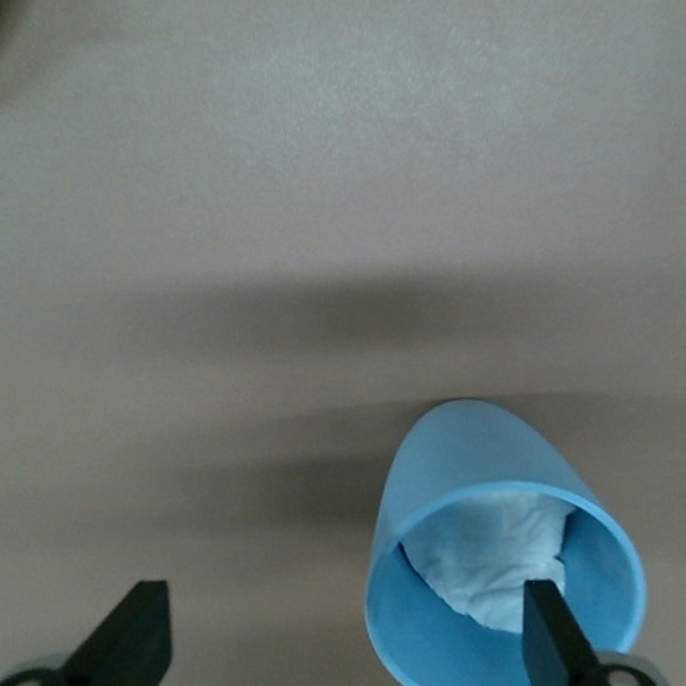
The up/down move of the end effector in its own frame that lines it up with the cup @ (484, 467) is 3.0 centimetres up.
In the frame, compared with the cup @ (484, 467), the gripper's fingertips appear lower.
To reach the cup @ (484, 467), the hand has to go right.
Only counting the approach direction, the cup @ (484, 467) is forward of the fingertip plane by 1.8 centimetres.
